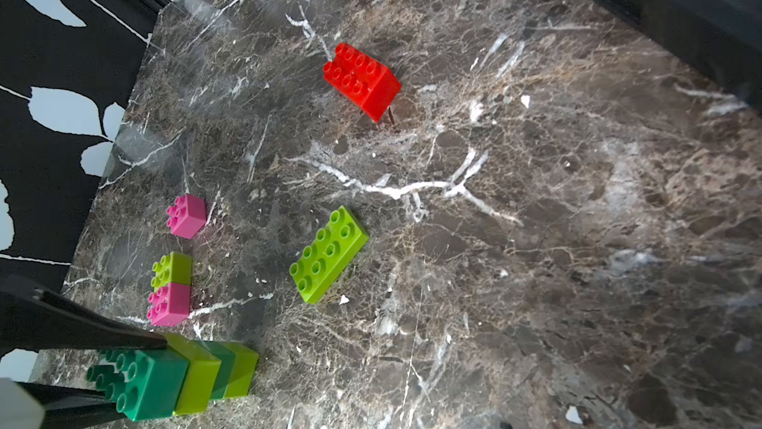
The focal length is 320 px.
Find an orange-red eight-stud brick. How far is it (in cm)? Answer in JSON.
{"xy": [361, 78], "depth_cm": 24.1}
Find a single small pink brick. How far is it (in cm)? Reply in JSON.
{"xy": [187, 215], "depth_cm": 33.5}
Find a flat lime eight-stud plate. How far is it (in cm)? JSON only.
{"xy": [327, 253], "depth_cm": 22.8}
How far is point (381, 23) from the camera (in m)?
0.275
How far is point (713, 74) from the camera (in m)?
0.142
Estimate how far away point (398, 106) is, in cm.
24.3
